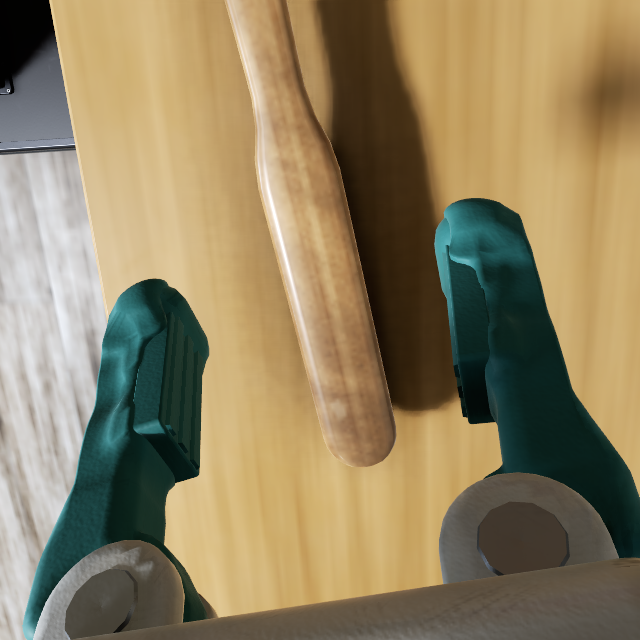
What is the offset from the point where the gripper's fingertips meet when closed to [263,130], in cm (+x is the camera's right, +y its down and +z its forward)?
(-1.8, -5.8, 7.6)

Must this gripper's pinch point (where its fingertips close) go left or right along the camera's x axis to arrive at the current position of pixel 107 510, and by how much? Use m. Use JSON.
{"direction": "left", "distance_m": 0.029}

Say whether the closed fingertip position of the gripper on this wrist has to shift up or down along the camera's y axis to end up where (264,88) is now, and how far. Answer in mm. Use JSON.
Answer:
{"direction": "up", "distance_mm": 71}

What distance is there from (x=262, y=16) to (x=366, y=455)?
0.165 m

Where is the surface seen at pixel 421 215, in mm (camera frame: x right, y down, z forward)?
(42, -43, 240)

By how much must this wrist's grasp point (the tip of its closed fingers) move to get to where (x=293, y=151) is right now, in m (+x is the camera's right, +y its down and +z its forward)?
(-0.008, -0.051, 0.077)

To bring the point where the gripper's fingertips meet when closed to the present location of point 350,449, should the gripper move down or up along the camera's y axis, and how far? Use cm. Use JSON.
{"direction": "down", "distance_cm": 6.0}

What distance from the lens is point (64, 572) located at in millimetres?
78

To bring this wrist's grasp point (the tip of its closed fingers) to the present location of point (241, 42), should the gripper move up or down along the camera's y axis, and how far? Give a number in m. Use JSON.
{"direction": "up", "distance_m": 0.084}

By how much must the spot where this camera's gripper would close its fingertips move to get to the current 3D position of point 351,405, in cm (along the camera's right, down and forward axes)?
(1.4, 4.1, 10.6)

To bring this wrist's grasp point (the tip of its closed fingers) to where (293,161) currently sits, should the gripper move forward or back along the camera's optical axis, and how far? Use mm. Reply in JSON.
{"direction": "forward", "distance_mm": 78}

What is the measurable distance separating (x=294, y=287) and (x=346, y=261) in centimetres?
2.2

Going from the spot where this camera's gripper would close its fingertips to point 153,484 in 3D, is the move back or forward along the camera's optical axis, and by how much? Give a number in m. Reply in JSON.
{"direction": "back", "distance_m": 0.029}

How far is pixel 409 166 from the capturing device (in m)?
0.234

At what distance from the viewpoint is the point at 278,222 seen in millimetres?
208

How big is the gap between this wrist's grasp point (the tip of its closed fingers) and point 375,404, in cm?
11.5

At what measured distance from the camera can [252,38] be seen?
0.189 metres

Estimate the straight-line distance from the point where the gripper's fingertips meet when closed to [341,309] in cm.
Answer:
9.5

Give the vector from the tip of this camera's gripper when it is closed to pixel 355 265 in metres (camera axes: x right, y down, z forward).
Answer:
(0.014, -0.013, 0.090)

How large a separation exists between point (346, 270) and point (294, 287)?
0.020 m
